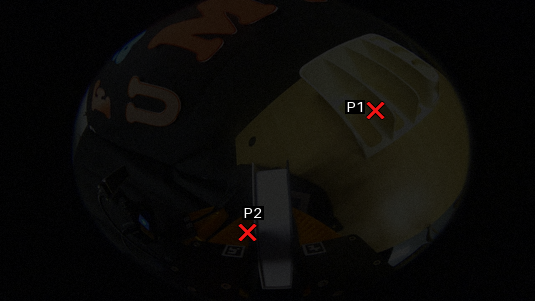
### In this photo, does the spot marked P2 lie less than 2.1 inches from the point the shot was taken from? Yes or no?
No.

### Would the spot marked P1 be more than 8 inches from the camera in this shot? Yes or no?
Yes.

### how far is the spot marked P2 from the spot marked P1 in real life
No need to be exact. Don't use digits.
Sixteen inches.

